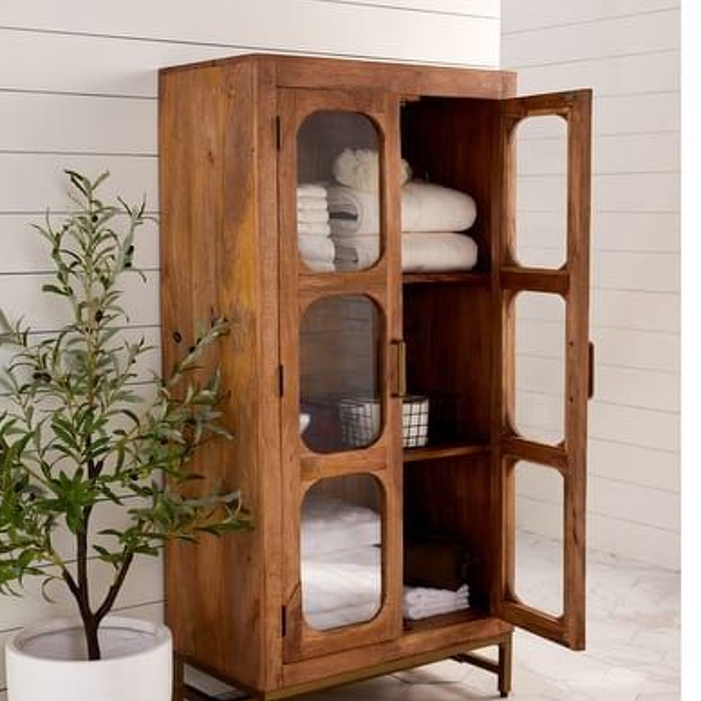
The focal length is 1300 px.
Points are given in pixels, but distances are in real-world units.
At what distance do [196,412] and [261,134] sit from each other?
0.62 m

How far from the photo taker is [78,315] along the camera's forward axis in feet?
9.15

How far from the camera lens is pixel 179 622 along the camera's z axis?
3096 mm

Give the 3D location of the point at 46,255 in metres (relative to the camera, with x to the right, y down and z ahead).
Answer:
(-0.68, -0.21, 2.90)

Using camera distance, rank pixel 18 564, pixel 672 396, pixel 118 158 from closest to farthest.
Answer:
pixel 18 564, pixel 118 158, pixel 672 396

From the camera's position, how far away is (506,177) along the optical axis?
3.15 meters

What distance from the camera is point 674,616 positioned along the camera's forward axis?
3.93 meters

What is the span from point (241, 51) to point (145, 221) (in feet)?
1.65

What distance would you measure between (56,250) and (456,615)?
1.30m

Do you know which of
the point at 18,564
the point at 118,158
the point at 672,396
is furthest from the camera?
the point at 672,396

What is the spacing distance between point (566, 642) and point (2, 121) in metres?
1.71

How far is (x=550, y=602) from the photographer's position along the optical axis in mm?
3829

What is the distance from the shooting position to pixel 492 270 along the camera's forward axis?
3.18 metres

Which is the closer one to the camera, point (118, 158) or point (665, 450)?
point (118, 158)

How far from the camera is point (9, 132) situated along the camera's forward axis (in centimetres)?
284

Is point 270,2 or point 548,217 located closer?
point 270,2

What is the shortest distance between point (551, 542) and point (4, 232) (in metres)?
2.40

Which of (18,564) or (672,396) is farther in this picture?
(672,396)

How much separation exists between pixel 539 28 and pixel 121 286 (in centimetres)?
241

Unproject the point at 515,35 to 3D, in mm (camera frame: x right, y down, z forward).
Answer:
(623, -1189, 4943)

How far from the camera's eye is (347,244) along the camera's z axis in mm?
2848

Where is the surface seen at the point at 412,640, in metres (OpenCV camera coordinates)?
(0.15, 0.68, 3.04)

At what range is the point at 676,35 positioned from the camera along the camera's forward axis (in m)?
4.31
